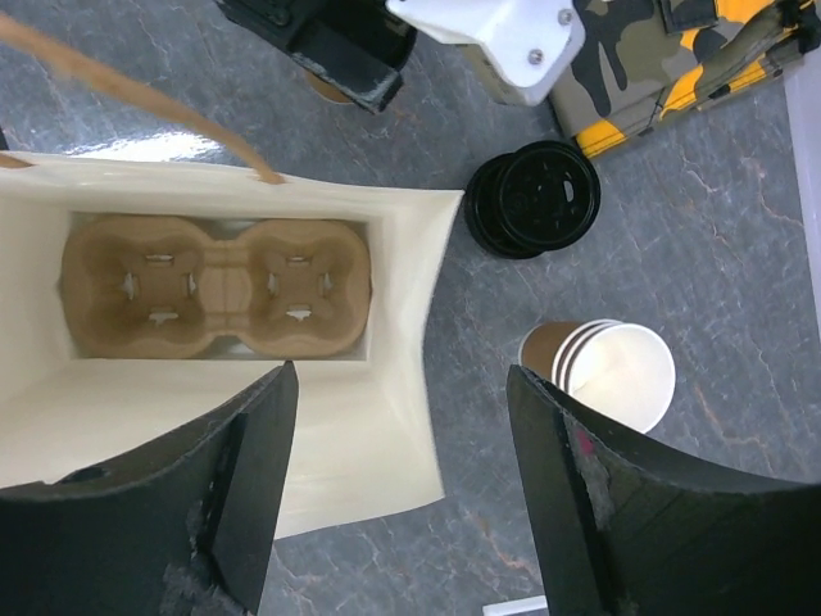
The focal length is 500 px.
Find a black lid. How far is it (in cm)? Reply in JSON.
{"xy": [548, 193], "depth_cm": 42.9}
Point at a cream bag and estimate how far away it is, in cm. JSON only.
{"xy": [75, 411], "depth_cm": 29.2}
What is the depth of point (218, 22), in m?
0.393
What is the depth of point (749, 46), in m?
0.452
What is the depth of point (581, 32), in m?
0.208
